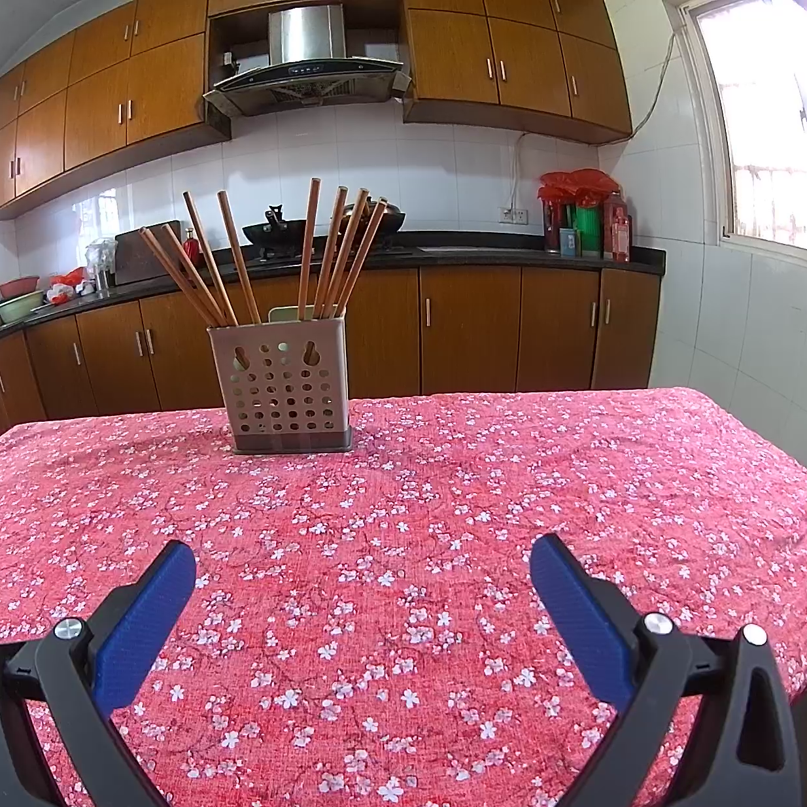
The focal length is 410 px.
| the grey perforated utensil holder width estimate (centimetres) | 12.8 |
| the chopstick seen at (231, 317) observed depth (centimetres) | 35.7 |
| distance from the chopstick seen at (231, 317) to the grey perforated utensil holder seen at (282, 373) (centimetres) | 7.4 |
